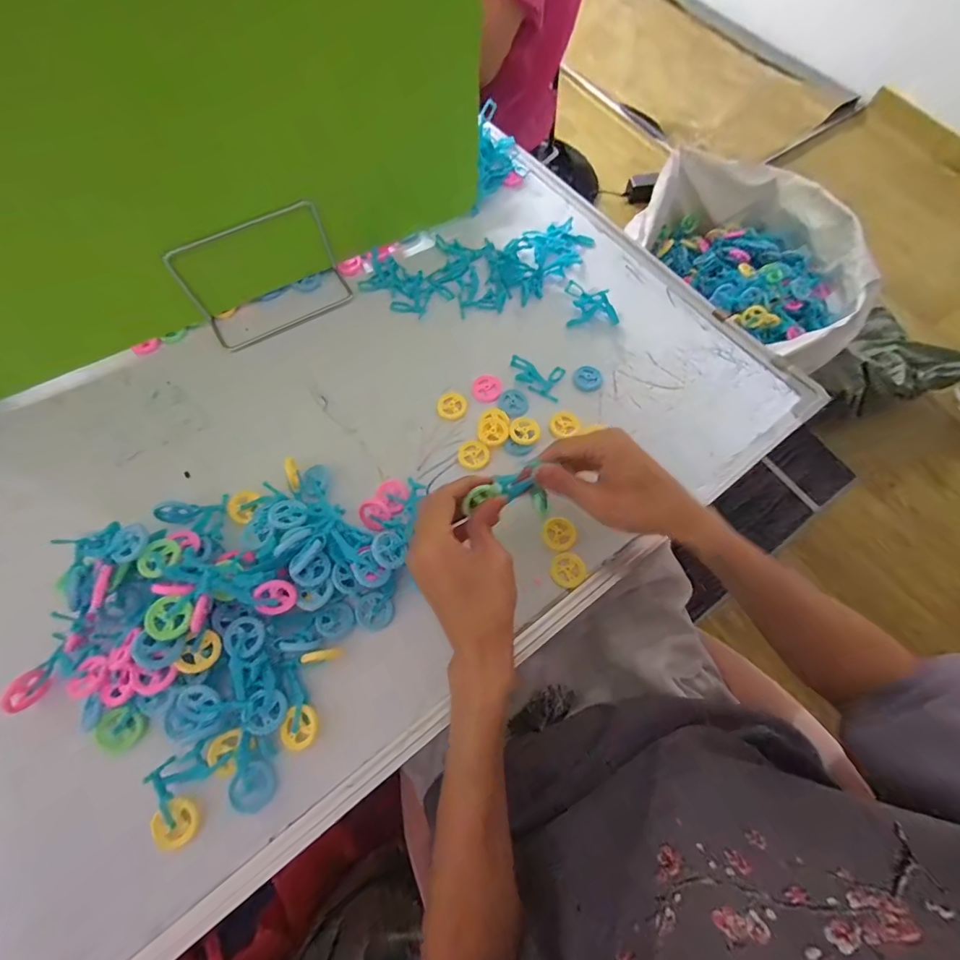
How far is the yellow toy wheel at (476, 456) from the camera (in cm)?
41.1
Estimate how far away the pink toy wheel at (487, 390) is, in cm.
44.2
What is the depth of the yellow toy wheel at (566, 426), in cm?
42.9
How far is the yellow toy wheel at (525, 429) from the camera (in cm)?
42.3
